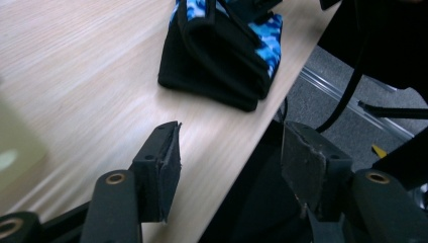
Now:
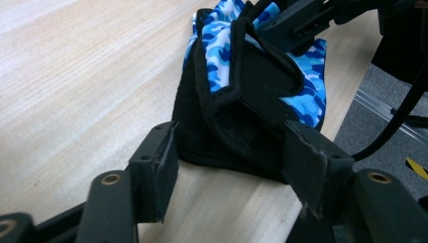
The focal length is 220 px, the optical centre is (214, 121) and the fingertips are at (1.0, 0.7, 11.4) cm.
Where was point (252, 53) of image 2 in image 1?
[222, 17]
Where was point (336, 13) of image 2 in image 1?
out of view
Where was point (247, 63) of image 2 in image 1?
[220, 21]
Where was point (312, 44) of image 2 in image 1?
[271, 16]
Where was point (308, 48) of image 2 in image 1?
[267, 19]
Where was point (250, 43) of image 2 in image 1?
[220, 11]
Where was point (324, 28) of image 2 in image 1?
[278, 2]
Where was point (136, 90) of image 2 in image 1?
[134, 47]
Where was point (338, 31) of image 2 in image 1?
[295, 12]
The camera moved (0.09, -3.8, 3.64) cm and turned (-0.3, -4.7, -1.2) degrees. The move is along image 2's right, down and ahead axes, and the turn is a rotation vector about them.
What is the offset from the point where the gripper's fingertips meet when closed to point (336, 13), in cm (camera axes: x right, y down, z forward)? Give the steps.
Match in image 1: out of view, so can't triangulate
Depth ≈ 12.7 cm
Right of the camera ≈ 7.2 cm
Down from the camera ≈ -6.3 cm
From the fingertips = (right, down, depth) − fingertips = (7.2, -6.3, 12.7) − (1.0, 0.7, 11.4) = (6.2, -7.0, 1.3) cm
Would closing now pinch that exact spot? no
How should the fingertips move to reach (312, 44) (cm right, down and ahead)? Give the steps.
Match in image 1: (271, 16)
Lens distortion: small
Corrected for the turn = (271, 16) rotated by (0.3, 4.7, 1.2) degrees = (293, 13)
Shift in y = 13 − 44 = -31 px
Pixels from centre = 13 − 121 = -108 px
Depth = (focal length × move down − pixels from centre × move ahead) / shift = (220 × (-3.8) − (-108) × 3.64) / (-31) = (-836 − (-393.12)) / (-31) = -442.88 / (-31) = 14.3 cm
Right of the camera = (x − centre x) × depth / focal length = (312 − 214) × 14.3 / 220 = 6.4 cm
Down from the camera = (y − centre y) × depth / focal length = (44 − 121) × 14.3 / 220 = -5.0 cm
From the fingertips = (right, down, depth) − fingertips = (6.4, -5.0, 14.3) − (1.0, 0.7, 11.4) = (5.4, -5.7, 2.9) cm
Would closing now pinch that exact spot? no
